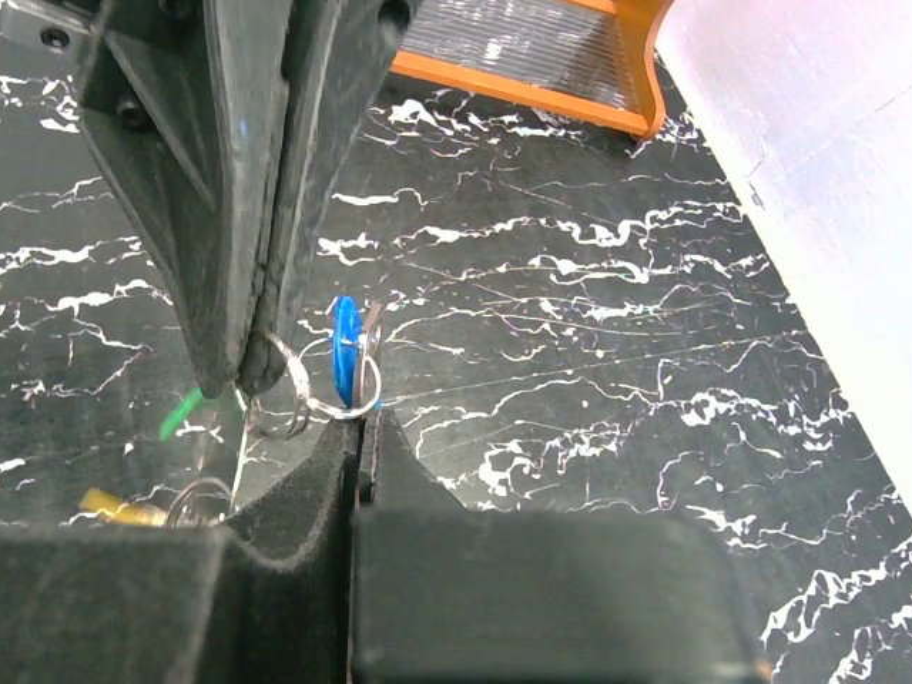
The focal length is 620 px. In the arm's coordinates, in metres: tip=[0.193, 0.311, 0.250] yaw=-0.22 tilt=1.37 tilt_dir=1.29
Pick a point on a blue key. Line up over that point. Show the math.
Blue key: pixel (342, 349)
Going straight down, the gripper lands at: (254, 568)
Offset right in the image ≈ -0.012 m (measured in the arm's xy plane; from this camera angle, the point appears right of the landing spot)
Offset up in the image ≈ 0.007 m
Image right, in the arm's axes = (cos(yaw), sin(yaw)) = (cos(-0.22), sin(-0.22)) = (0.976, -0.218)
Image up, in the arm's axes = (-sin(yaw), cos(yaw)) = (0.218, 0.976)
Move = offset right · image right + offset up · image up = -0.012 · (0.976, -0.218) + 0.007 · (0.218, 0.976) = (-0.010, 0.009) m
Goal = tip + move = (0.193, 0.311) + (-0.010, 0.009) = (0.183, 0.320) m
Length of the move = √((-0.010)² + 0.009²) = 0.013 m
Already lined up (within 0.02 m)? 0.013 < 0.02, so yes
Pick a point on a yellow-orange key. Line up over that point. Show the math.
Yellow-orange key: pixel (113, 505)
Going straight down, the gripper lands at: (254, 568)
Offset right in the image ≈ -0.079 m
Offset up in the image ≈ 0.029 m
Image right, in the arm's axes = (cos(yaw), sin(yaw)) = (cos(-0.22), sin(-0.22)) = (0.976, -0.218)
Image up, in the arm's axes = (-sin(yaw), cos(yaw)) = (0.218, 0.976)
Move = offset right · image right + offset up · image up = -0.079 · (0.976, -0.218) + 0.029 · (0.218, 0.976) = (-0.071, 0.046) m
Goal = tip + move = (0.193, 0.311) + (-0.071, 0.046) = (0.122, 0.357) m
Length of the move = √((-0.071)² + 0.046²) = 0.085 m
Already lined up (within 0.02 m)? 0.085 ≥ 0.02, so no
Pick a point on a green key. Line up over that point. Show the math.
Green key: pixel (180, 416)
Going straight down, the gripper lands at: (254, 568)
Offset right in the image ≈ -0.052 m
Offset up in the image ≈ 0.083 m
Image right, in the arm's axes = (cos(yaw), sin(yaw)) = (cos(-0.22), sin(-0.22)) = (0.976, -0.218)
Image up, in the arm's axes = (-sin(yaw), cos(yaw)) = (0.218, 0.976)
Move = offset right · image right + offset up · image up = -0.052 · (0.976, -0.218) + 0.083 · (0.218, 0.976) = (-0.033, 0.092) m
Goal = tip + move = (0.193, 0.311) + (-0.033, 0.092) = (0.160, 0.403) m
Length of the move = √((-0.033)² + 0.092²) = 0.098 m
Already lined up (within 0.02 m)? 0.098 ≥ 0.02, so no
